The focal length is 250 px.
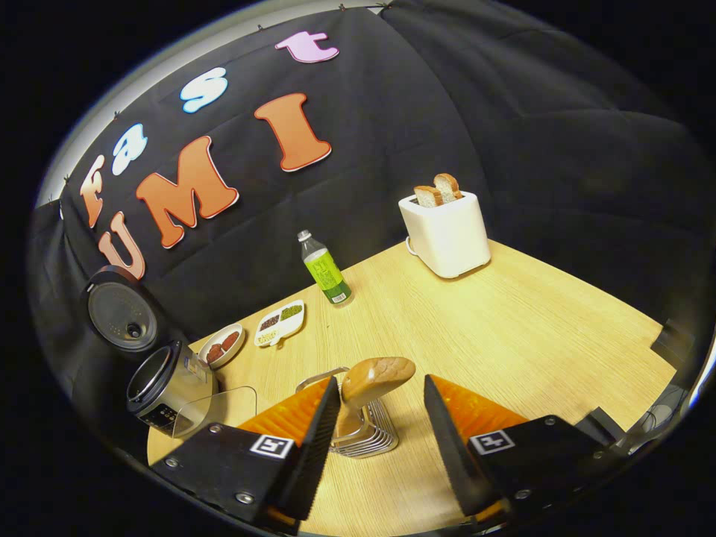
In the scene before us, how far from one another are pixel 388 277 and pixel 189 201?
2.410 ft

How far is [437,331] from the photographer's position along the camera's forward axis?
34.3 cm

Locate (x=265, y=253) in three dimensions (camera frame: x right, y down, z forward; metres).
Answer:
(-0.318, -0.060, 0.776)

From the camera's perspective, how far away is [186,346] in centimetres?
41.1

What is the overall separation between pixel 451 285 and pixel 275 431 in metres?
0.42

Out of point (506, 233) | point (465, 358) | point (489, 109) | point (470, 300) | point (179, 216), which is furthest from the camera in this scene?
point (506, 233)

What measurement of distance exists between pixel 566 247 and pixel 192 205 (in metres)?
1.26

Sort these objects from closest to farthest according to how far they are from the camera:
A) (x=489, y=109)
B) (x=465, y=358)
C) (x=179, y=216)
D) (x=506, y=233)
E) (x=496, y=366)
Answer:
(x=496, y=366)
(x=465, y=358)
(x=489, y=109)
(x=179, y=216)
(x=506, y=233)

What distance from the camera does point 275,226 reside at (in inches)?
29.48

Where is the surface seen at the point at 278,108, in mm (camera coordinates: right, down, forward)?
(-278, -601, 588)

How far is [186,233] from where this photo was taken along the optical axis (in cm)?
69.0

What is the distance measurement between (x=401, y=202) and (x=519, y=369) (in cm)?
45.1

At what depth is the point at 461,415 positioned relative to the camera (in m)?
0.09

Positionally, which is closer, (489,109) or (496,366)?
(496,366)

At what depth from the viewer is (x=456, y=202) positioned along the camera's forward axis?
372mm

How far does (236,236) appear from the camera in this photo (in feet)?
2.41

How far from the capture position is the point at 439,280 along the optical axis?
470 mm

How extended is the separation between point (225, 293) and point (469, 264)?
0.82 m

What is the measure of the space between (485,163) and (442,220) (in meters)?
0.56

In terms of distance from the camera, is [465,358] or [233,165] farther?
[233,165]

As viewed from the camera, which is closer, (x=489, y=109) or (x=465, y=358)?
(x=465, y=358)

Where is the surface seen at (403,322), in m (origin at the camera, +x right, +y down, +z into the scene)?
(0.080, 0.108, 0.402)

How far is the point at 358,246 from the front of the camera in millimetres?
817
